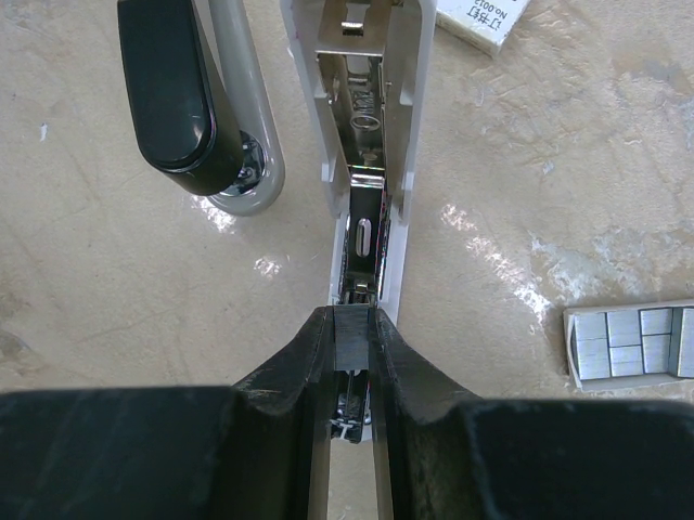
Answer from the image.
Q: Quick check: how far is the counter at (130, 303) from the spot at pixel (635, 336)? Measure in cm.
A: Around 21.9 cm.
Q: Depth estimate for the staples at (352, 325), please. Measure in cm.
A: Around 14.7 cm.
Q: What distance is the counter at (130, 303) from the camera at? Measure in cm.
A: Around 19.8 cm.
